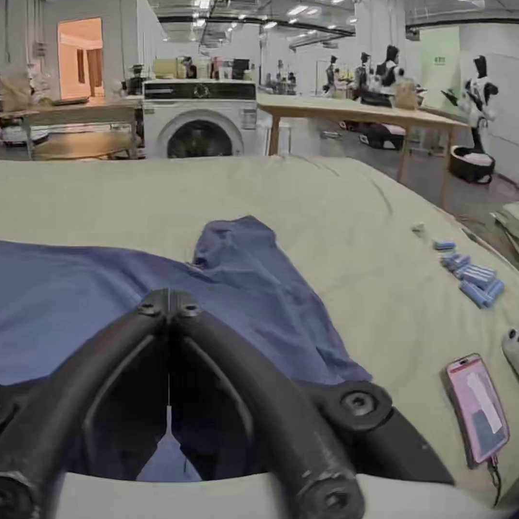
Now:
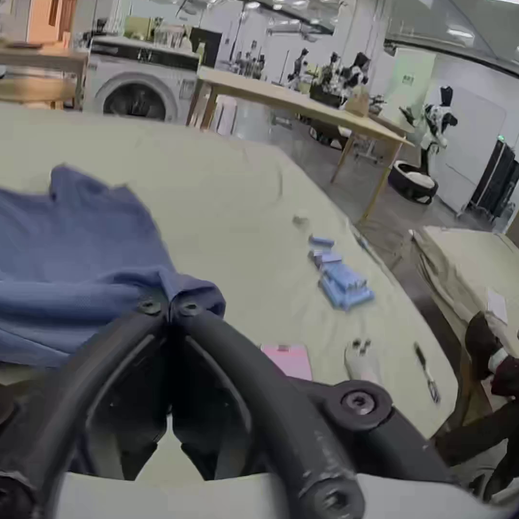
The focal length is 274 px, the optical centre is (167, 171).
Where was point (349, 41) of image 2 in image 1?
[374, 37]
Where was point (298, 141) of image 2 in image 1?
[351, 150]
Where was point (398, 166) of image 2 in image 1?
[454, 151]
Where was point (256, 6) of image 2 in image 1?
[273, 26]
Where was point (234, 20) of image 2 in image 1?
[254, 44]
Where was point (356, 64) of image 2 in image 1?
[389, 59]
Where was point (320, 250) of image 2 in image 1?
[448, 254]
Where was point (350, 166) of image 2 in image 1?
[408, 164]
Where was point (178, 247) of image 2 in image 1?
[334, 289]
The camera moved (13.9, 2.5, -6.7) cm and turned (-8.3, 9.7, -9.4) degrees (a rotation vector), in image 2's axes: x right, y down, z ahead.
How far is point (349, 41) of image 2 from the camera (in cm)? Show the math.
In image 1: (374, 37)
Lens distortion: too large to triangulate
Depth ≈ 481.2 cm
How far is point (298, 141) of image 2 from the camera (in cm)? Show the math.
In image 1: (351, 150)
Lens distortion: too large to triangulate
Depth ≈ 363.9 cm
